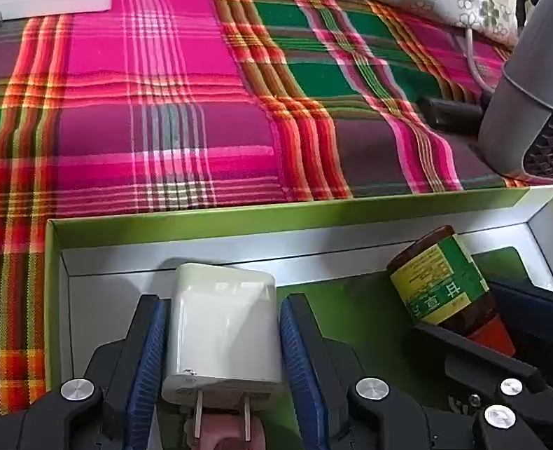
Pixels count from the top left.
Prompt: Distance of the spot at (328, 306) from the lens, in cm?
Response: 15.8 cm

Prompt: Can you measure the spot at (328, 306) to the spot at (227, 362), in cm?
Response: 5.9 cm

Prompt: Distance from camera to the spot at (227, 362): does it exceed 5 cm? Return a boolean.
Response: true

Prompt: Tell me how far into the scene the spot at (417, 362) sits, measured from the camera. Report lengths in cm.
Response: 15.4 cm

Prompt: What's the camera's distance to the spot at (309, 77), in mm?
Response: 244 mm

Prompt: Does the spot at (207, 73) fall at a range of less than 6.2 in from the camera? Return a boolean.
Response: false

